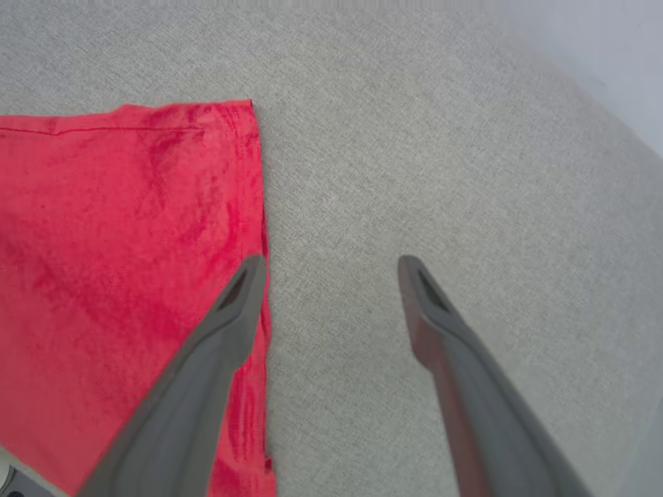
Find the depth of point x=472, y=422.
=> 2.5 inches
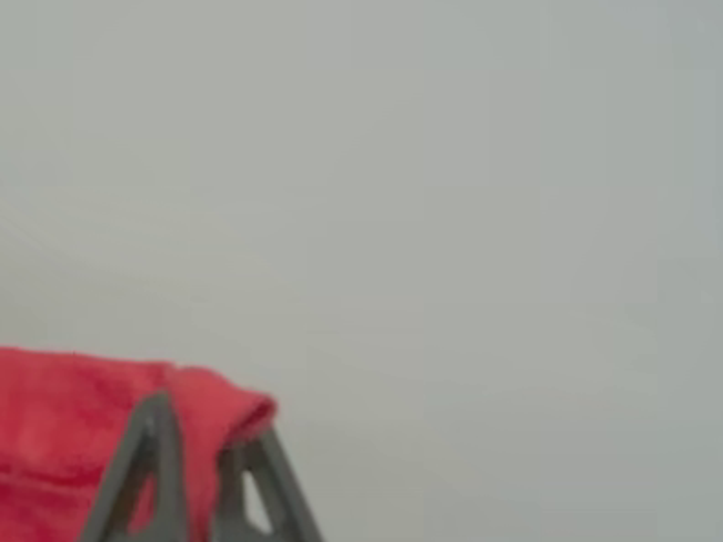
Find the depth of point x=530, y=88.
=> 14.8 inches
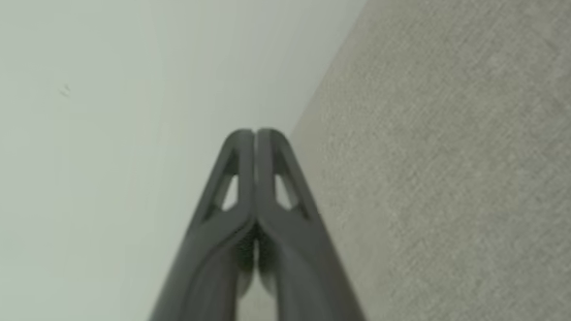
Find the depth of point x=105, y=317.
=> 39.8 inches
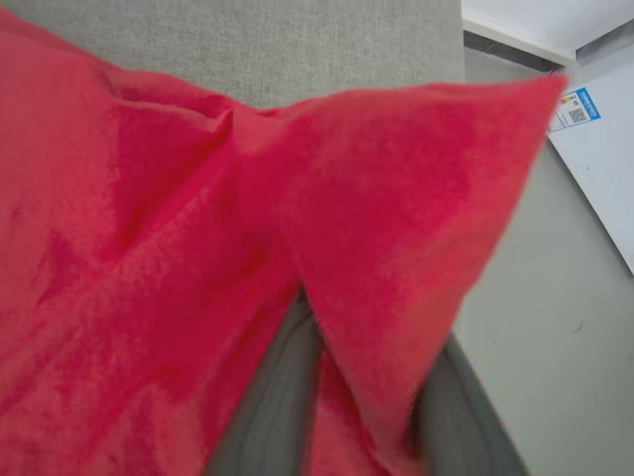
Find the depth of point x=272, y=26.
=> 6.2 inches
